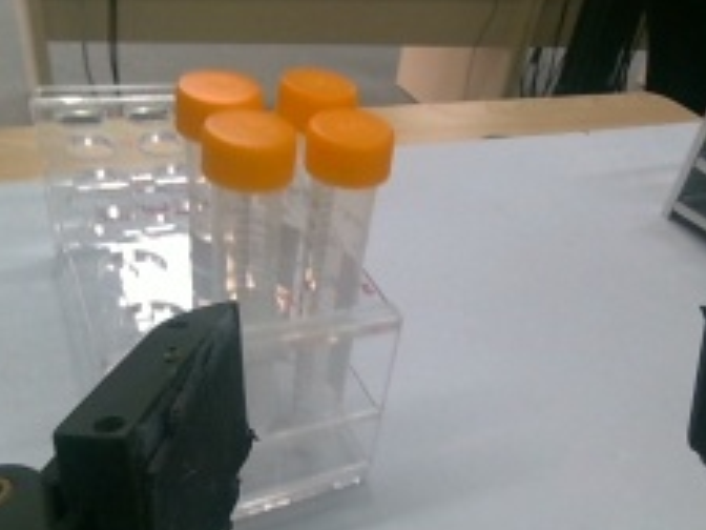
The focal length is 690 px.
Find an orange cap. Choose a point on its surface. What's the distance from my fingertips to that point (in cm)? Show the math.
Where the fingertips would meet: pixel (460, 350), depth ≈ 11.2 cm
Orange cap: pixel (351, 137), depth ≈ 15.7 cm
Forward = object depth − fingertip depth = 15.7 − 11.2 = 4.5 cm
Right of the fingertips ≈ -2.1 cm
Down from the fingertips ≈ -4.8 cm
Straight-line distance = √(forward² + right² + down²) = √(4.5² + (-2.1)² + (-4.8)²) = 6.9 cm
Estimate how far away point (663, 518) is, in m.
0.244
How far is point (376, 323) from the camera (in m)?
0.187
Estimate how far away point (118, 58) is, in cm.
145.0
